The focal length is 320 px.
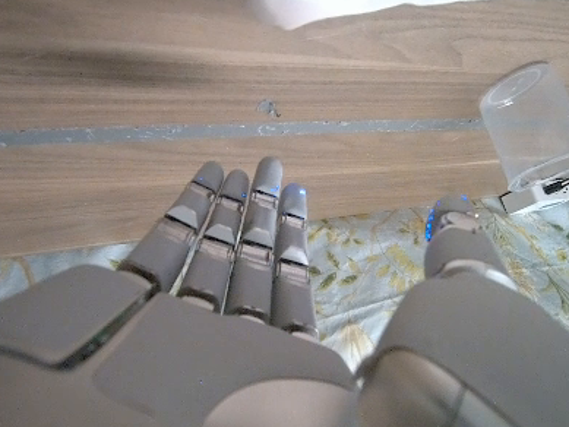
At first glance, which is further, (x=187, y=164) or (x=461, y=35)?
(x=187, y=164)

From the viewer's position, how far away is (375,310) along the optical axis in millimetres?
530

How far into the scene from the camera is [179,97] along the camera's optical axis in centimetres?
24.9

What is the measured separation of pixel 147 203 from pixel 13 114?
0.170m

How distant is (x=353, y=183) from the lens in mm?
484

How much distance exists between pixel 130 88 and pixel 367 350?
0.458 meters

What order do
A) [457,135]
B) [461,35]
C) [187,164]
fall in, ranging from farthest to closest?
[457,135], [187,164], [461,35]

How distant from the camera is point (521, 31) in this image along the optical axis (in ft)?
0.924

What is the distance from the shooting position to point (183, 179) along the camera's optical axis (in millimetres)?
355

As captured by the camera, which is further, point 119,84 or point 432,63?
point 432,63

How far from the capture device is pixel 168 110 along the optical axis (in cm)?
25.9

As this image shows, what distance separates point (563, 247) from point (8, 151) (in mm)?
979

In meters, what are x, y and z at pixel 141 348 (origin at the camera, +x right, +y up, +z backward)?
(-0.027, -0.024, -0.059)

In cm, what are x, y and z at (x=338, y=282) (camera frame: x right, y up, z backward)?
(9.2, -11.0, -54.4)

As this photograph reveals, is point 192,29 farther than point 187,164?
No

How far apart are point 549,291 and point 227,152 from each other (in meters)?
0.716

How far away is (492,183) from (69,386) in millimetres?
759

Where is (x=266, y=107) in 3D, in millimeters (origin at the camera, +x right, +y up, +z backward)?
(-15, 83, -285)

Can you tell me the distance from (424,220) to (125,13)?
0.584m

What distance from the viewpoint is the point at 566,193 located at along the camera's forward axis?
2.421 ft

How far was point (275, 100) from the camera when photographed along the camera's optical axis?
279 millimetres

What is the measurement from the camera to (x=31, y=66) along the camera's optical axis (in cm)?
19.9

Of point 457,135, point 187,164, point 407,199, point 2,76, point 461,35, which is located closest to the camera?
point 2,76
